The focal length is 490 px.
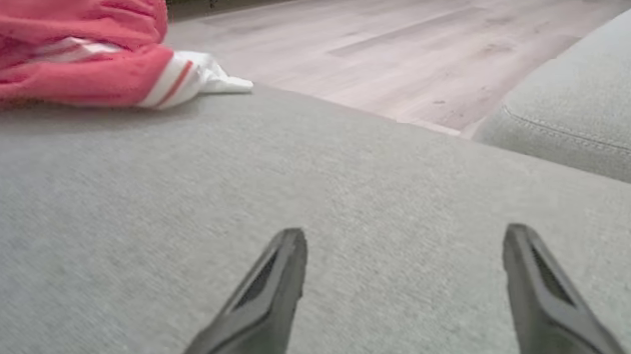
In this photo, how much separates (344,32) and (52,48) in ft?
5.98

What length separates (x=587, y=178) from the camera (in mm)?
267

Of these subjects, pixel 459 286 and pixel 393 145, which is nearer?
pixel 459 286

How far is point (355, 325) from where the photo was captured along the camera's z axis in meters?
0.16

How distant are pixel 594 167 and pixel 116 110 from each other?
38.2cm

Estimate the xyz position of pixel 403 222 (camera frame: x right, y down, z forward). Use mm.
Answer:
(39, 20, 218)

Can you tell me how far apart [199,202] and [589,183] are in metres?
0.21

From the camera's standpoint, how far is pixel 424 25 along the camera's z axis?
217.1 cm

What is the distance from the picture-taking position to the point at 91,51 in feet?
1.17

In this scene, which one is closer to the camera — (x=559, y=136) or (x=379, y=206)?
(x=379, y=206)

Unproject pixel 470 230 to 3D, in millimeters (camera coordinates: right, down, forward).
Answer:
(68, 24, 210)

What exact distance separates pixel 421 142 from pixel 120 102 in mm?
190

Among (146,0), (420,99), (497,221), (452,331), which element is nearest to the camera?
(452,331)

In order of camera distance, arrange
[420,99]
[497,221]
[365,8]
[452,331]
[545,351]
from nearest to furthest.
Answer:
[545,351] < [452,331] < [497,221] < [420,99] < [365,8]

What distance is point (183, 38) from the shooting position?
2.00 m

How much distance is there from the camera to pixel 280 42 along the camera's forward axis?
195.1 centimetres

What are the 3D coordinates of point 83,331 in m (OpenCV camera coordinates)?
(-0.076, 0.052, 0.175)

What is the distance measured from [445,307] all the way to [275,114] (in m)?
0.22

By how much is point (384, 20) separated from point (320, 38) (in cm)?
43.7

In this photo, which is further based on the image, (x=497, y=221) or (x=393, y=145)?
(x=393, y=145)

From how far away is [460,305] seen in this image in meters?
0.17

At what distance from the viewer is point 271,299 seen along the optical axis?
8.8cm

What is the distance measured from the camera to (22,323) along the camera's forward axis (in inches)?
7.12
